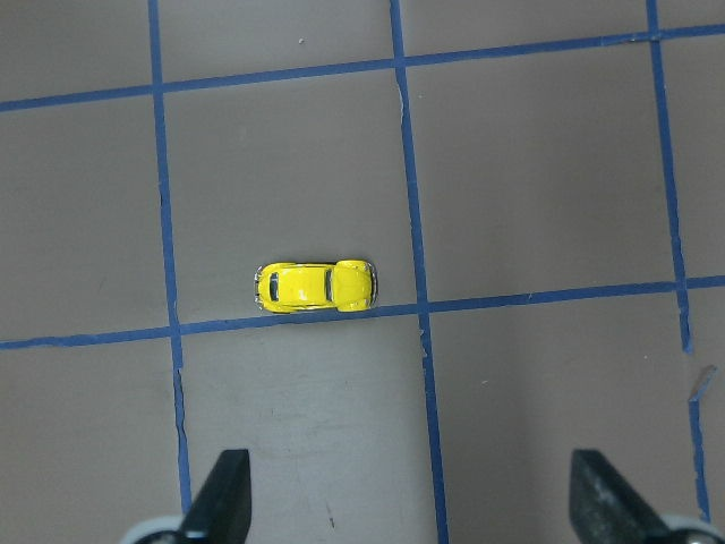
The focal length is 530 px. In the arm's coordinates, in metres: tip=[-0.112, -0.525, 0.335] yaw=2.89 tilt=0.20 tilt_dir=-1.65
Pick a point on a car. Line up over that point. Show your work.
Car: at (288, 288)
Spot straight below the gripper: (395, 364)
Offset right in the picture ≈ -0.094 m
Offset up in the picture ≈ 0.073 m
Picture right, in the arm's axes = (cos(yaw), sin(yaw)) = (cos(2.89), sin(2.89)) = (-0.969, 0.249)
Picture up, in the arm's axes = (-sin(yaw), cos(yaw)) = (-0.249, -0.969)
Move = offset right × picture right + offset up × picture up = -0.094 × (-0.969, 0.249) + 0.073 × (-0.249, -0.969) = (0.073, -0.094) m
Target = tip + move = (-0.112, -0.525) + (0.073, -0.094) = (-0.039, -0.619) m
Distance to move = √(0.073² + (-0.094)²) = 0.119 m
Lined up before moving (within 0.02 m)? 0.119 ≥ 0.02, so no
